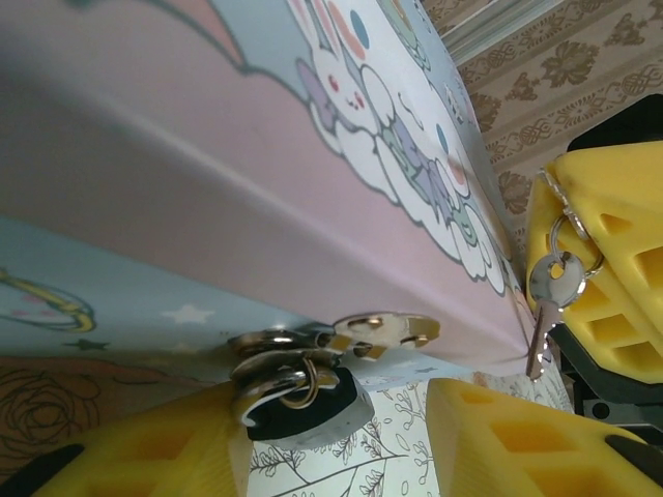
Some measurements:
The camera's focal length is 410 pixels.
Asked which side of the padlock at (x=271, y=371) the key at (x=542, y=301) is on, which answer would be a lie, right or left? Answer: left
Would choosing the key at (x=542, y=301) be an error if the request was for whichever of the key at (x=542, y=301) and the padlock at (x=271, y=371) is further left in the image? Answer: yes
